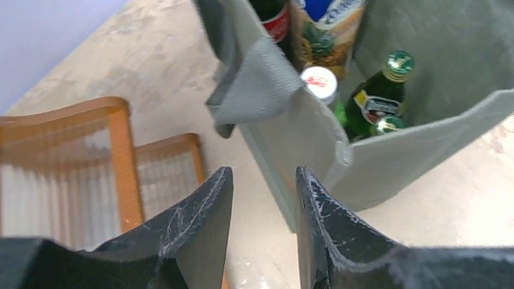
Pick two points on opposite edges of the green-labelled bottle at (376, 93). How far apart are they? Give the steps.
Actual size ≈ 5.1 cm
Edge pixels: (365, 82), (398, 115)
Size in pixels = sqrt((398 - 365)^2 + (115 - 82)^2) = 47 px
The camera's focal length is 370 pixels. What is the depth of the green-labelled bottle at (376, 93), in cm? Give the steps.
Distance = focal length * actual size / size in pixels = 370 * 5.1 / 47 = 40.1 cm
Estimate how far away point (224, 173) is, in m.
0.13
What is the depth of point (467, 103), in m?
0.37
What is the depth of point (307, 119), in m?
0.23
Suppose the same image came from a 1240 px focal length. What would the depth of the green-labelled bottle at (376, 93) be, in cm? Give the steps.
Distance = focal length * actual size / size in pixels = 1240 * 5.1 / 47 = 134.6 cm
